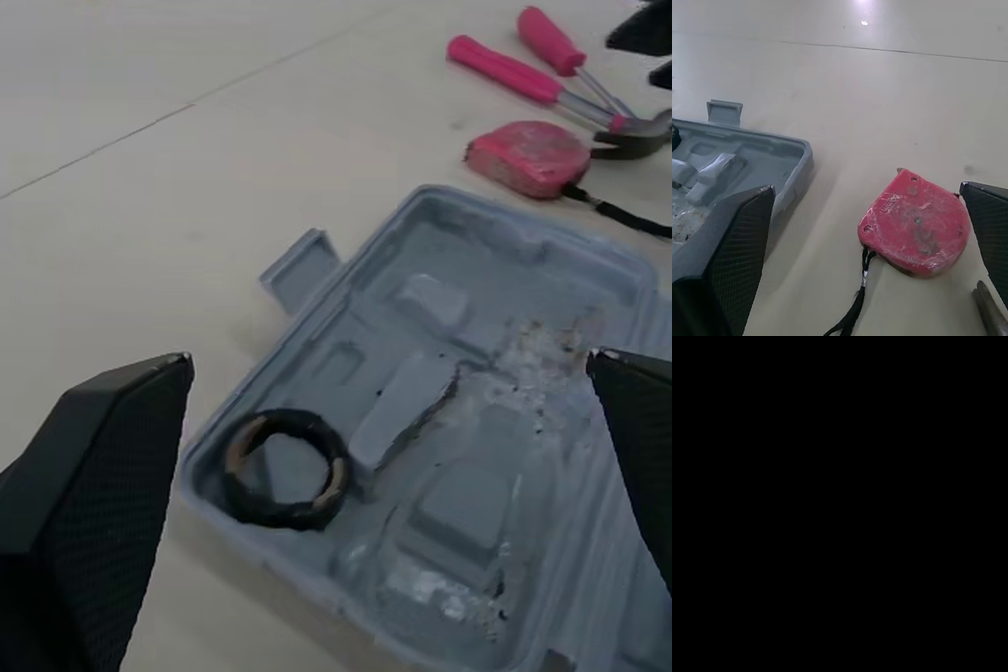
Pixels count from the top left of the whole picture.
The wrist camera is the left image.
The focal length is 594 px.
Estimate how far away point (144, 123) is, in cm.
35.0
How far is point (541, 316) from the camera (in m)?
0.24
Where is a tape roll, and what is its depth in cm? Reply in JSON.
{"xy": [287, 466], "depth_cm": 18.9}
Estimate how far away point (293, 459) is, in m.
0.19
